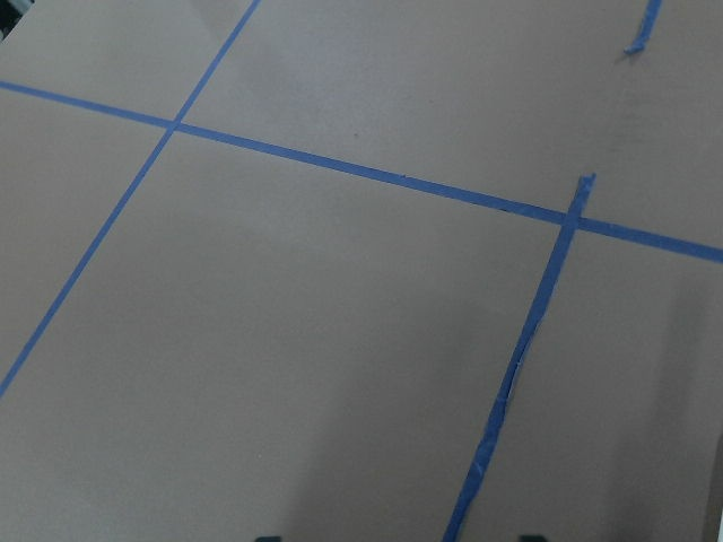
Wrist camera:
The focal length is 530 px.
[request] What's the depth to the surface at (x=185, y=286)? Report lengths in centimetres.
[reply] 45.2 cm.
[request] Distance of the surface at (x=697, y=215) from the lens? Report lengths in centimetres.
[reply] 34.7 cm.
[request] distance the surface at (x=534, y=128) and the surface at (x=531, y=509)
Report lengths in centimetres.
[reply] 27.6 cm.
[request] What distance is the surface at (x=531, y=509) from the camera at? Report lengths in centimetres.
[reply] 30.7 cm.
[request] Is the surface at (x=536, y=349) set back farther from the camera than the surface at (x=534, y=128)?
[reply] Nope.
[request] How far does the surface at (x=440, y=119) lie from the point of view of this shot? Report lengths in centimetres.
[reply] 44.3 cm.
